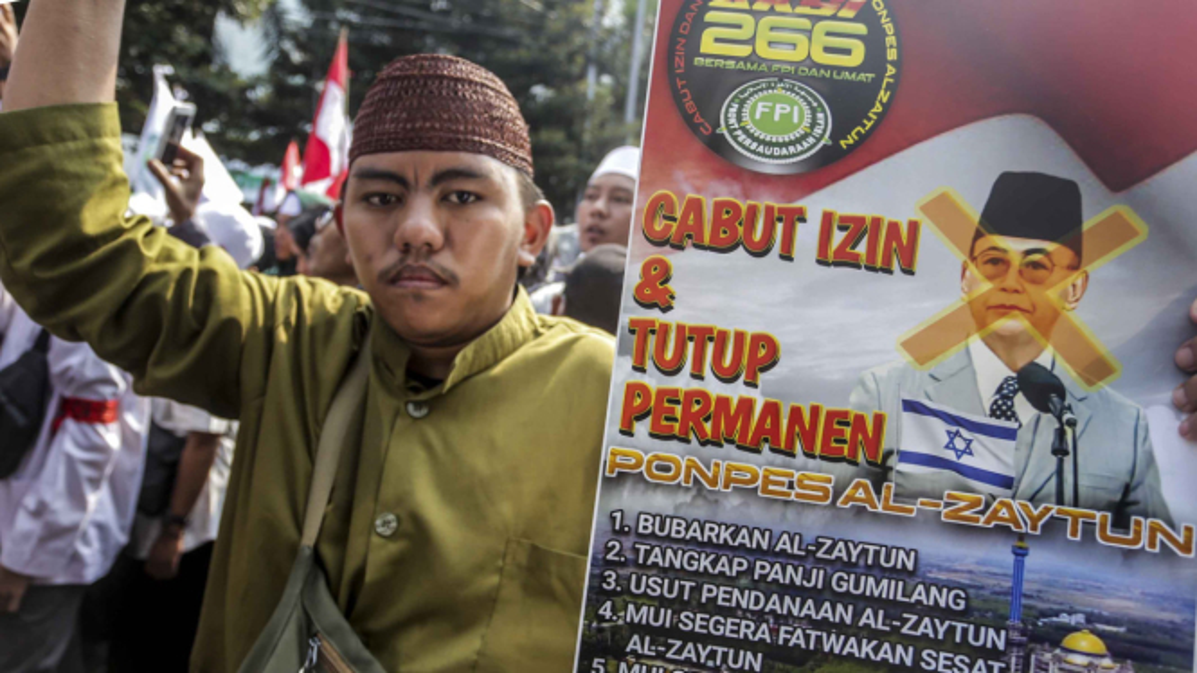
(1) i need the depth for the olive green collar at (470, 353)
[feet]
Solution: 4.4 feet
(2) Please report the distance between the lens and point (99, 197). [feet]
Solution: 4.1 feet
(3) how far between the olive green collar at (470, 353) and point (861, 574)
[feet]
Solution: 1.5 feet
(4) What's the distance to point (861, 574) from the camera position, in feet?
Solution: 3.5 feet
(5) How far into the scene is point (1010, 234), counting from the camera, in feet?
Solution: 3.5 feet
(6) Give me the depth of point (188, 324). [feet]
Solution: 4.3 feet
